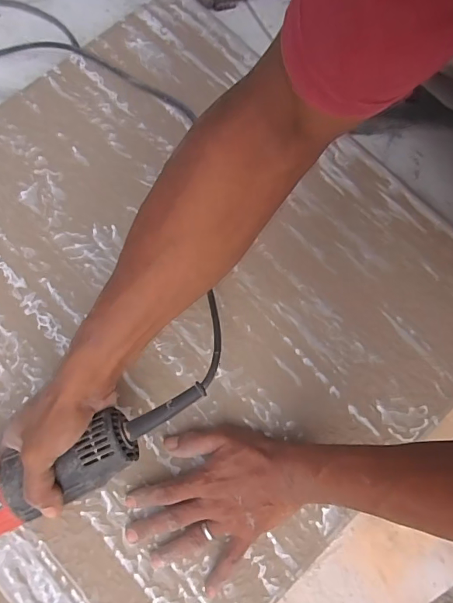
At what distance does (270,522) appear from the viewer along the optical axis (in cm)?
39.6

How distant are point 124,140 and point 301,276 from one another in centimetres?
26.3

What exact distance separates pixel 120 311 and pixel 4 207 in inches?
10.57

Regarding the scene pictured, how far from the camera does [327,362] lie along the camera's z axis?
46.3 cm

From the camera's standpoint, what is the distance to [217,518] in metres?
0.39

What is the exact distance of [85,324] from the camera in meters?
0.31

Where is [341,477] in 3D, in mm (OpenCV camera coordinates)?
(87, 140, 342)

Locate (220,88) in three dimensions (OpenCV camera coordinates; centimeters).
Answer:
(-1.2, -25.7, 54.6)

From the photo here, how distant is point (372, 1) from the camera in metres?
0.19

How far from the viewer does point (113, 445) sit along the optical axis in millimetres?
329

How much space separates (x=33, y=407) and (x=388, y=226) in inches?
16.60

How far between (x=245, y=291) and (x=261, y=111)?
23.5 centimetres

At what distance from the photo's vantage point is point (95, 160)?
503mm

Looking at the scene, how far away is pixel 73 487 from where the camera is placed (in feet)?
1.07

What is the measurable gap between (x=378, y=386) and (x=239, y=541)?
209 millimetres

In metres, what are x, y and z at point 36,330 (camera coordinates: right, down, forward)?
(-0.203, 0.034, 0.442)

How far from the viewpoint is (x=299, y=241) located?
19.73 inches

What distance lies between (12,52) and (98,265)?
33.3cm
